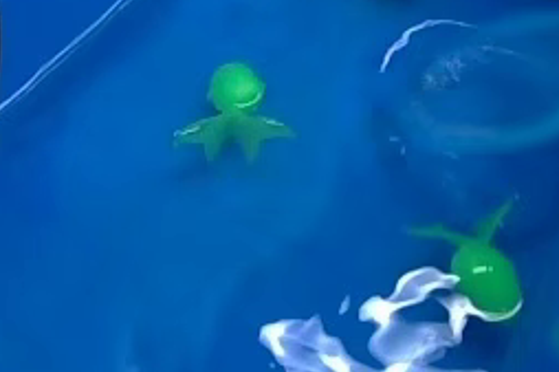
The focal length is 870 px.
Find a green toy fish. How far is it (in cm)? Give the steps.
Position in the image: (238, 93)
Endpoints: (183, 145), (264, 95)
Apparent size = √((264 - 183)² + (145 - 95)²) = 95 px
Real size ≈ 3.1 cm
Depth = focal length · real size / apparent size = 870 · 3.1 / 95 = 28.4 cm
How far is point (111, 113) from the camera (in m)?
0.277
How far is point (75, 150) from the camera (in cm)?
26.6
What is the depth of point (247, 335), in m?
0.228
